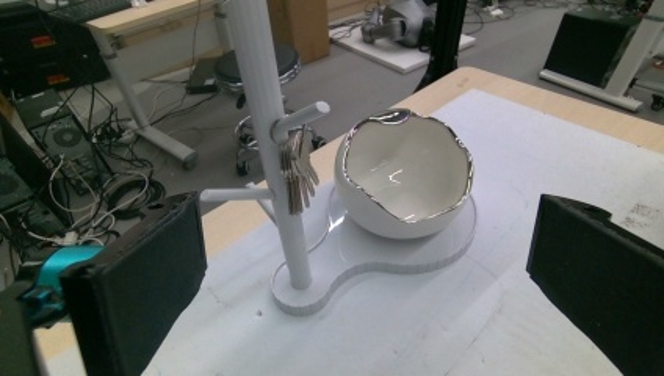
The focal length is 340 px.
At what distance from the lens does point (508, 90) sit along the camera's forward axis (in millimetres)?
627

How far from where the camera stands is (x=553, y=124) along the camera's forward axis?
0.511 meters

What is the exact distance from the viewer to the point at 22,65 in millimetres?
2000

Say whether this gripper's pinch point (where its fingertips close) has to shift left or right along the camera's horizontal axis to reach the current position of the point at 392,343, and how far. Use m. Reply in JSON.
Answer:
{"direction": "right", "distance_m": 0.042}

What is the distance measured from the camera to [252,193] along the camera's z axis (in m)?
0.222

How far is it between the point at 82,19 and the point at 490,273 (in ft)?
4.348

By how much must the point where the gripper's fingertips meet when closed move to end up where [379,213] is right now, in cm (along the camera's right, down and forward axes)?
(3.2, 1.5, 18.8)

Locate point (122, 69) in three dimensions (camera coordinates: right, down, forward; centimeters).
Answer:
(-88.9, -50.3, 143.3)

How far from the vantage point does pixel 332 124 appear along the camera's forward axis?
5.637 feet

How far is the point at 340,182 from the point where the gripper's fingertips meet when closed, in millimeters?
211

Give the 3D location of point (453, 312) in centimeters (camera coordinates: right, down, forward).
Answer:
(11.0, 11.3, 30.7)

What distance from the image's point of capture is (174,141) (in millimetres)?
1565

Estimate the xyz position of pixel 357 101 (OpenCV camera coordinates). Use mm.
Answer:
(141, -479, 1871)

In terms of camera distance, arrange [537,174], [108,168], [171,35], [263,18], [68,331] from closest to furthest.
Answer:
[263,18], [68,331], [537,174], [108,168], [171,35]

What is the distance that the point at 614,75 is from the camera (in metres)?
1.657

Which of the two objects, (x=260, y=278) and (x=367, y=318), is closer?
(x=367, y=318)

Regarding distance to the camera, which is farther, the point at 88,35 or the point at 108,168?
the point at 88,35

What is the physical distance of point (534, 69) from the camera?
6.534 feet

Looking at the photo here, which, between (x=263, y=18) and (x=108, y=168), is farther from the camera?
(x=108, y=168)

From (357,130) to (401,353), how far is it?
204 mm

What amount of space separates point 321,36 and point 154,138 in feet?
4.292

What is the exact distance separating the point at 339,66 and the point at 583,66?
1349 millimetres

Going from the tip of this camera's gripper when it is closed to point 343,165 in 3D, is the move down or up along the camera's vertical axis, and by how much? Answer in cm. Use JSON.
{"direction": "up", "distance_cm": 2.9}

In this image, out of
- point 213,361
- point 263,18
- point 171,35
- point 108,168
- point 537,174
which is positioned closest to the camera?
point 263,18

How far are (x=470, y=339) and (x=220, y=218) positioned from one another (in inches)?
12.27

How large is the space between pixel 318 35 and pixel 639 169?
7.065 feet

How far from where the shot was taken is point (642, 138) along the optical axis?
500 millimetres
